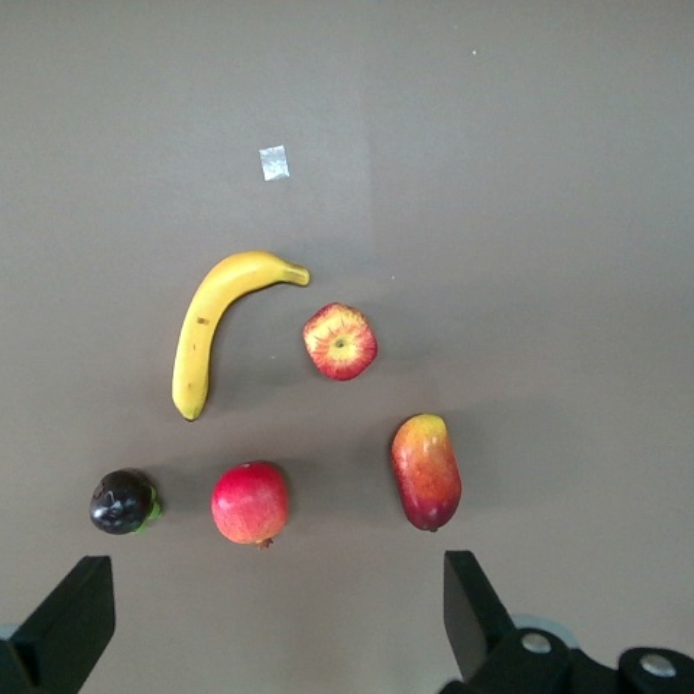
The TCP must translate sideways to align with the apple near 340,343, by three centimetres to the right.
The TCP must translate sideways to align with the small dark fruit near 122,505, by eighteen centimetres to the left.
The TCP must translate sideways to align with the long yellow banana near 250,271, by five centimetres to the left.
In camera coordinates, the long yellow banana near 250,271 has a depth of fifty-three centimetres.
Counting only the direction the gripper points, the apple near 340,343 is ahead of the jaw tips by thirty-five centimetres.
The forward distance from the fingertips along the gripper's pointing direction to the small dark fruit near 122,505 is thirty-seven centimetres.
